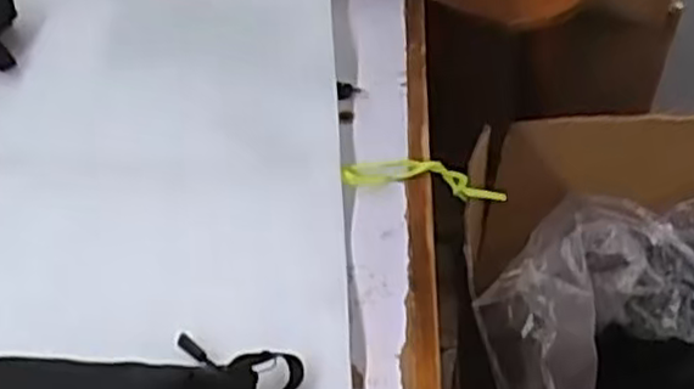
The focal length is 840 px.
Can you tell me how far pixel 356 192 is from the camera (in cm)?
64.9

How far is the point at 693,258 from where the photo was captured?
3.376 ft

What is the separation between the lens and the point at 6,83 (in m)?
0.76

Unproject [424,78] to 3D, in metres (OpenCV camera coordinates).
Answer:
(0.074, -0.106, 0.794)

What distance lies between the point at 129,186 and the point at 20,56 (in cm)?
18.8

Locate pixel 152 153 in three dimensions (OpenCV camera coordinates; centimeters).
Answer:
(-15.1, -3.0, 69.7)

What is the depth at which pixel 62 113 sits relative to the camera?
0.72 metres

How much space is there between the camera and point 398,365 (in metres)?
0.53

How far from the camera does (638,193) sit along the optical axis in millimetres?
1145

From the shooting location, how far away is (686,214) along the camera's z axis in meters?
1.10

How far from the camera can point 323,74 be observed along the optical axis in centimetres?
74.1

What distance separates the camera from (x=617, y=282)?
3.247ft

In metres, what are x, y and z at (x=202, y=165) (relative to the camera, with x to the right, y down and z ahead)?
(-0.113, -0.021, 0.701)
